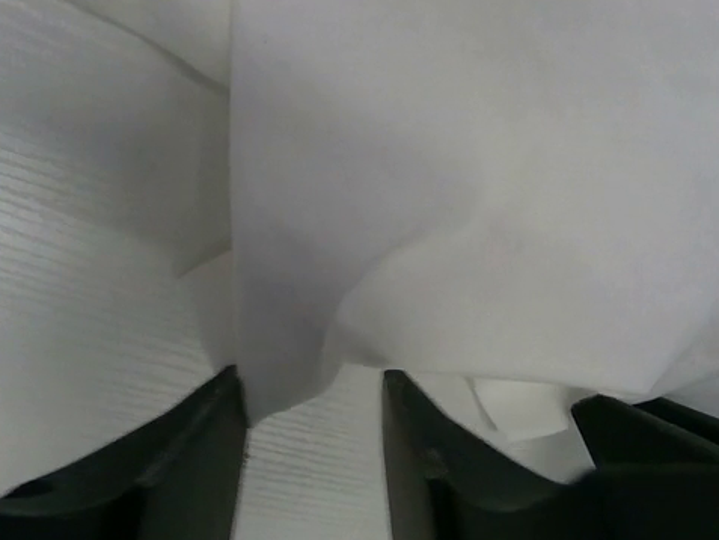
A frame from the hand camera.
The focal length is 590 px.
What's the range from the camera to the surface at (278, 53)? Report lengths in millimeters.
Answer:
134 millimeters
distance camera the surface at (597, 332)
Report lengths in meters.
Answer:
0.198 meters
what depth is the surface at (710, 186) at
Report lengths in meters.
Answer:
0.189 meters
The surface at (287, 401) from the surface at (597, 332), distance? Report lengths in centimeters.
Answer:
10.5 centimeters
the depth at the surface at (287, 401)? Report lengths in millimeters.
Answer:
180 millimeters
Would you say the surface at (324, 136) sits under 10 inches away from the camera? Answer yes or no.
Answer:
yes
